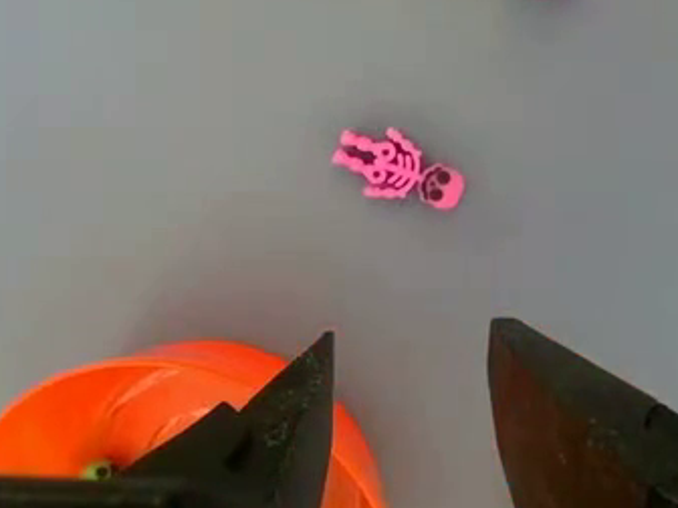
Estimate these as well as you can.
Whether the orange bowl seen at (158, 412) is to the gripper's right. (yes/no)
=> No.
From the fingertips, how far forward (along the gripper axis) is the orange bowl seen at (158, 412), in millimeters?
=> 73
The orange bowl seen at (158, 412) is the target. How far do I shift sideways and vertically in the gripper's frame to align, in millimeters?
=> left 64, down 63
